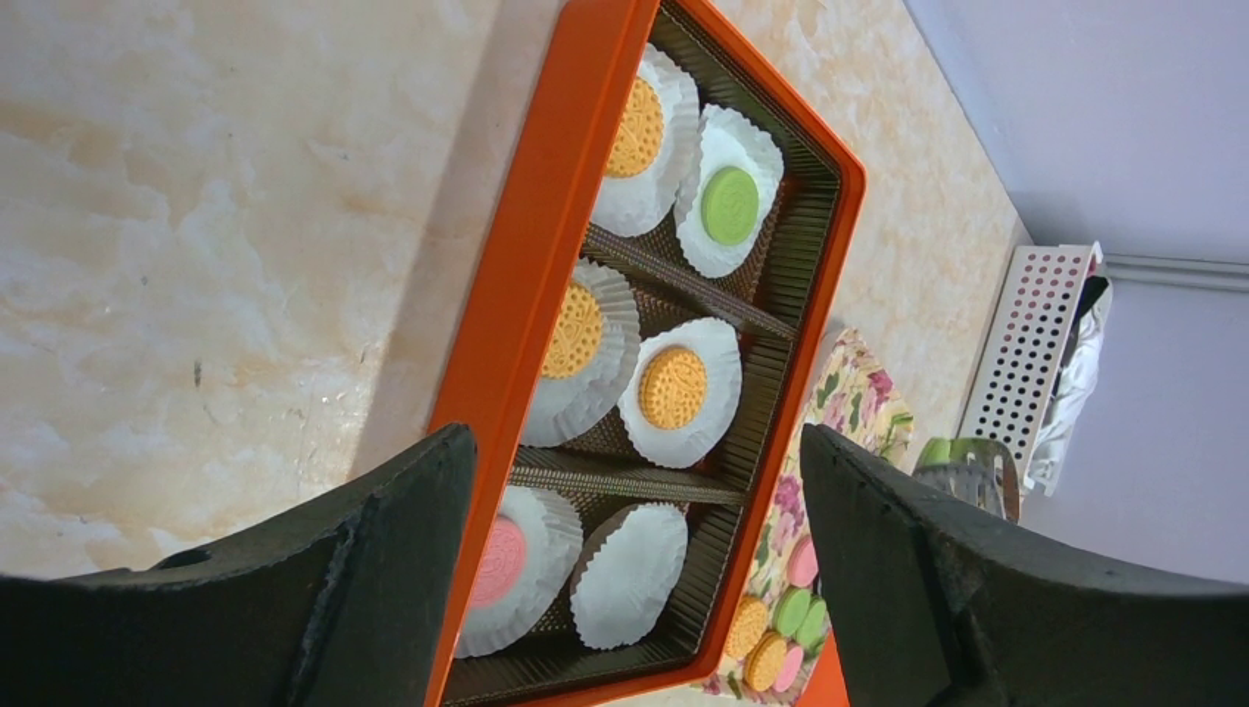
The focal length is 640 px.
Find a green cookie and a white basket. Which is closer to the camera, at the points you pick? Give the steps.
Green cookie: at (731, 195), depth ≈ 37.1 cm
White basket: at (1017, 374), depth ≈ 74.8 cm
Compare the depths: 37.1 < 74.8
Closer: green cookie
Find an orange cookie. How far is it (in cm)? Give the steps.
Position in the image: (639, 133)
Edges: (627, 177), (652, 89)
Size in the image = sqrt((652 - 627)^2 + (177 - 89)^2) = 91 px
Actual size ≈ 4.4 cm
Distance = focal length * actual size / size in the image = 640 * 4.4 / 91 = 30.9 cm
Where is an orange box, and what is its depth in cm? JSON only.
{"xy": [575, 111], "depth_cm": 25.7}
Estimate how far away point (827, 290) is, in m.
0.390
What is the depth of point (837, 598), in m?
0.121
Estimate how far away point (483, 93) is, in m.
0.266
